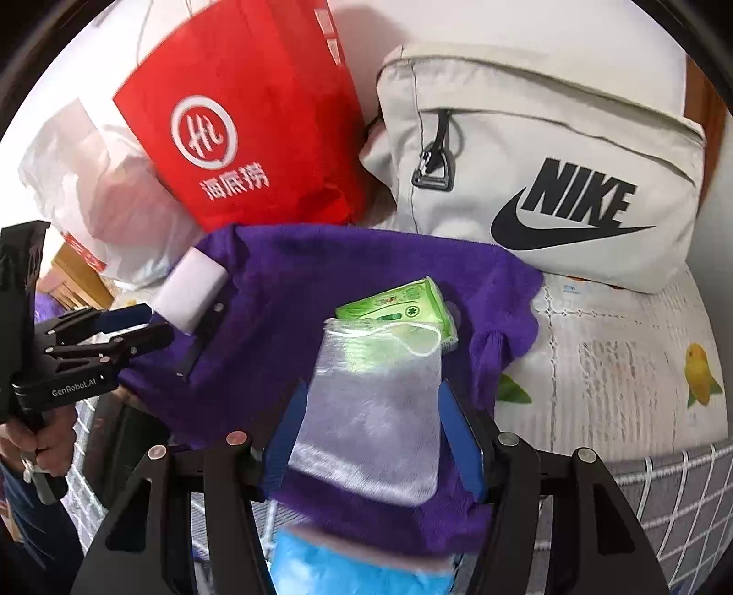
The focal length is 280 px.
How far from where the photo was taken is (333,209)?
0.855 ft

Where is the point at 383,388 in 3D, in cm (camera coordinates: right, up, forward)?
(0.7, -4.7, 16.6)

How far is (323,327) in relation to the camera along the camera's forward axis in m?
0.22

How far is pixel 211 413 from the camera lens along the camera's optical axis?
0.20 meters

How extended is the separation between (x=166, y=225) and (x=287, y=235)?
0.682ft

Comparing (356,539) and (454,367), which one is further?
(454,367)

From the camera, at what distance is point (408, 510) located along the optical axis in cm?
12.5

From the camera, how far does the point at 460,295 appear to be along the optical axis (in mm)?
197

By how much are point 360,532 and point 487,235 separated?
0.21 metres

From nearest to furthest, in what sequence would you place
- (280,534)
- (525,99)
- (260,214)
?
(280,534), (525,99), (260,214)

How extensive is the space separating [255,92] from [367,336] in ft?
0.69

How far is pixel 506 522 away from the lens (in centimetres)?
4.5

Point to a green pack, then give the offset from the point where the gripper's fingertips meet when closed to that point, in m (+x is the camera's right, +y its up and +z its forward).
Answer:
(403, 306), offset (0.020, 0.039, 0.061)

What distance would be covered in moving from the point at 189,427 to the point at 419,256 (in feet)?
0.78

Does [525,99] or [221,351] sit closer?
[525,99]

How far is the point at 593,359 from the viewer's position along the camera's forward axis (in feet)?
0.53

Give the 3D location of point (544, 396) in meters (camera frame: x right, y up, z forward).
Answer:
(0.117, -0.058, 0.160)

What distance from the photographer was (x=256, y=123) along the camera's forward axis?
18.4cm
